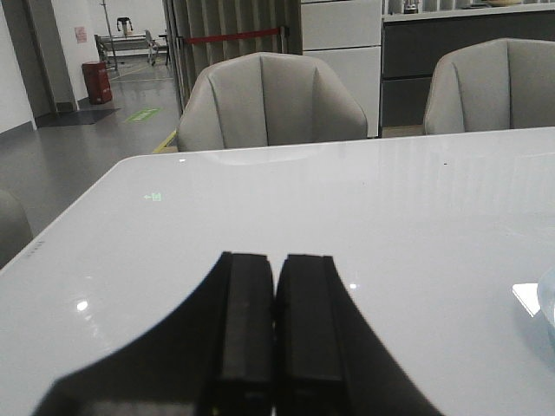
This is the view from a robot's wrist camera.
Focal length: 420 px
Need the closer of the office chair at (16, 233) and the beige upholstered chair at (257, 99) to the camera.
the office chair
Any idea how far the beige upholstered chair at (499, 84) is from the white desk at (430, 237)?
71.3cm
